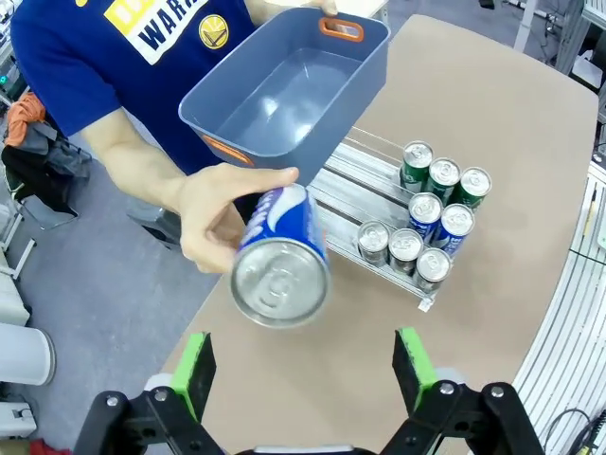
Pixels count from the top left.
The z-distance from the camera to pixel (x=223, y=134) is 48.3 cm.
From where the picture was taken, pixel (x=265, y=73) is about 50.4 cm away.
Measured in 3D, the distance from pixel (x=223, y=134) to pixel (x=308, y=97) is 14.0 cm.
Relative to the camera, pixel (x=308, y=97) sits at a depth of 49.8 cm.
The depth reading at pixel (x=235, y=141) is 48.4 cm.
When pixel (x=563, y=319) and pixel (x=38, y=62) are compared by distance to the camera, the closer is pixel (x=38, y=62).
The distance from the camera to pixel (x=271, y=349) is 62.0 cm.
